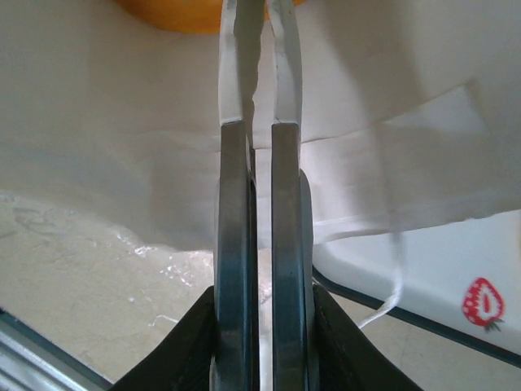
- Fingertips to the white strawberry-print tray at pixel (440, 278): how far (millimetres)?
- 205 millimetres
